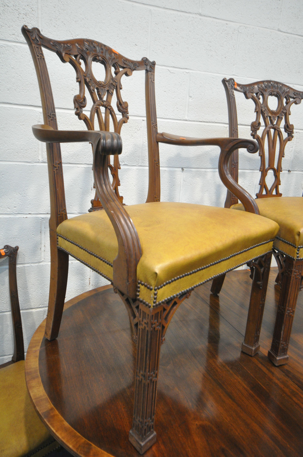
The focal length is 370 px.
Determine whether the scrolled chair arm seen at <106, 199> is positioned at a distance of less than 0.52 m from the camera. (yes/no) -> no
Which one is closer to the lens, the surface at <23, 275> or the surface at <186, 390>, in this image? -> the surface at <186, 390>
Depth to the concrete block seen at <192, 42>, please. Measure in m. Roughly is fine. -> 1.8 m
Distance of the surface at <136, 120> from the lens? Measure in m. Roughly is fine. -> 1.8 m
Find the real distance, not the image one, between the scrolled chair arm seen at <106, 199> and the concrete block seen at <192, 42>. Measure in m. Roughly is fine. -> 1.2 m
So how far away from us is the surface at <140, 176> in this picture? Measure in m. Roughly is fine. -> 1.8 m
